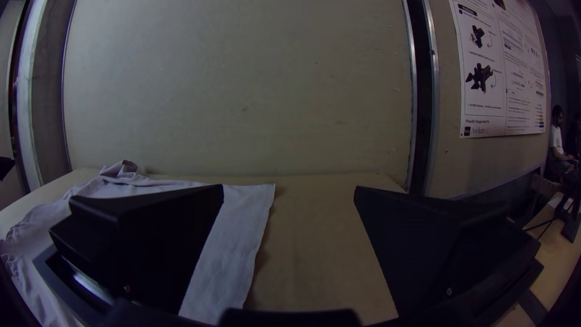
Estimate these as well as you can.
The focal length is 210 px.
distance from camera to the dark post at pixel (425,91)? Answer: ~21.0 inches
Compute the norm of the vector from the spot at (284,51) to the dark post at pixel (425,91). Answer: ~17.3 inches
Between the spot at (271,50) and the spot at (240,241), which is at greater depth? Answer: the spot at (271,50)
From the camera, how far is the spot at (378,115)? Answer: ~21.8 inches
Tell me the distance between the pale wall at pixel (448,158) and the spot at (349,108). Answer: ~16.2 inches
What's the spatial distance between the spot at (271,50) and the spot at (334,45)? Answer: ~6.8 inches
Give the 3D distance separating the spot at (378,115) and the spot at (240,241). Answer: ~18.9 inches
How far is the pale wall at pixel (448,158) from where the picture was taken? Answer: ~22.0 inches
